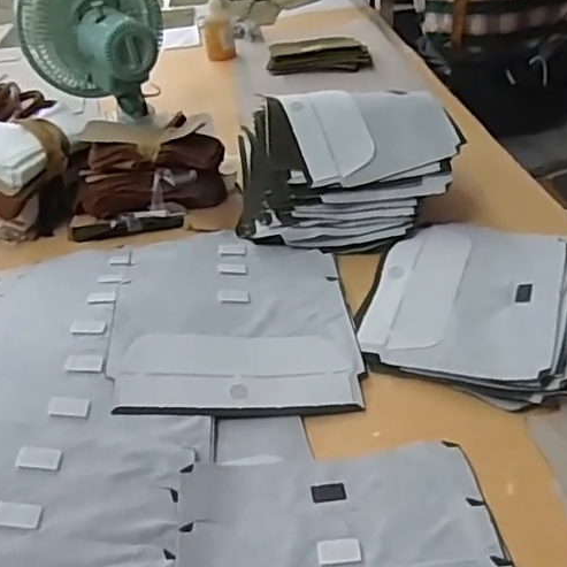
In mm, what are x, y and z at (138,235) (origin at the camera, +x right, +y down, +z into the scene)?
(-197, -66, 889)

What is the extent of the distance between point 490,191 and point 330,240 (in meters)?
0.24

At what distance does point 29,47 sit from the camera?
0.95 meters

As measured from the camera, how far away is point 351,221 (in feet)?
2.63

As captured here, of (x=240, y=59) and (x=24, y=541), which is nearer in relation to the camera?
(x=24, y=541)

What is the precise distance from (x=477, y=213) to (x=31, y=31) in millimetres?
680

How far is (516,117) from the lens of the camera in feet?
4.45

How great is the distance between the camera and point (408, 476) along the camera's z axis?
56.2cm

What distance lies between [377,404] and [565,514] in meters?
0.18

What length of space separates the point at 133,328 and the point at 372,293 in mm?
262

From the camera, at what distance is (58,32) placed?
952mm

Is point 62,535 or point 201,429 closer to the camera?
point 62,535

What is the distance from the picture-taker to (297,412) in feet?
2.04

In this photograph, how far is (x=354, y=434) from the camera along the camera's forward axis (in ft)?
1.98

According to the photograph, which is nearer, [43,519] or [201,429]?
[43,519]

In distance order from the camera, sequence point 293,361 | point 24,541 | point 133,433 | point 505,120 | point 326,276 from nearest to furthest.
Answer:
point 24,541, point 133,433, point 293,361, point 326,276, point 505,120

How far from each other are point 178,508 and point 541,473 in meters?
0.30

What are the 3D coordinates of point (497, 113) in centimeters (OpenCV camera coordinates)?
(44.7, -35.6, 135.7)

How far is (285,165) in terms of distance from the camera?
31.15 inches

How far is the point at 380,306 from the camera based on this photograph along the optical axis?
71.0cm

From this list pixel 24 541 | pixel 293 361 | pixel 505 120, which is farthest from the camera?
pixel 505 120

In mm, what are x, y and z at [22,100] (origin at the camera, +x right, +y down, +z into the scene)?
(-472, -331, 1186)

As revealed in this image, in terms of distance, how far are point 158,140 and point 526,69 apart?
0.82 meters
